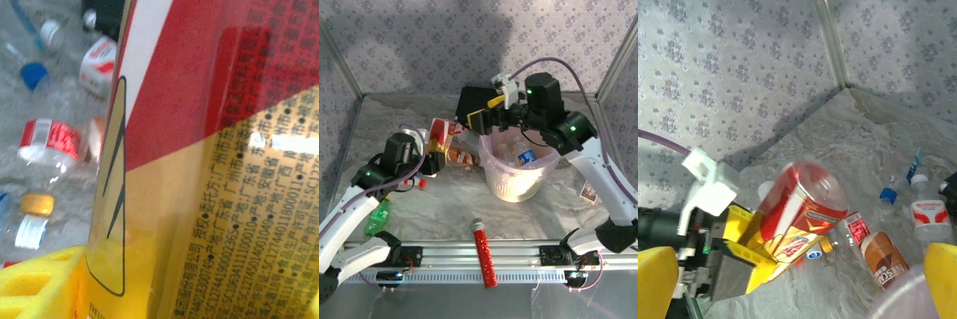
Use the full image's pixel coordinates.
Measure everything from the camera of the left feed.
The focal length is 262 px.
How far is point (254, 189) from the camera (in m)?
0.048
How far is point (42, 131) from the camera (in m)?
0.268
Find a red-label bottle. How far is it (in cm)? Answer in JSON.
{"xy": [50, 139], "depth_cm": 26.8}
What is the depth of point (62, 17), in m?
0.400
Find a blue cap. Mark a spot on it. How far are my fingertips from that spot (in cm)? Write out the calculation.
Where the fingertips would meet: at (173, 257), depth ≈ 9.3 cm
Blue cap: at (33, 74), depth ≈ 31.0 cm
Ahead = object depth - fingertip depth = 31.0 - 9.3 = 21.7 cm
Right of the fingertips ≈ -16.4 cm
Down from the fingertips ≈ -13.7 cm
Straight-line distance = sqrt(ahead^2 + right^2 + down^2) = sqrt(21.7^2 + (-16.4)^2 + (-13.7)^2) = 30.5 cm
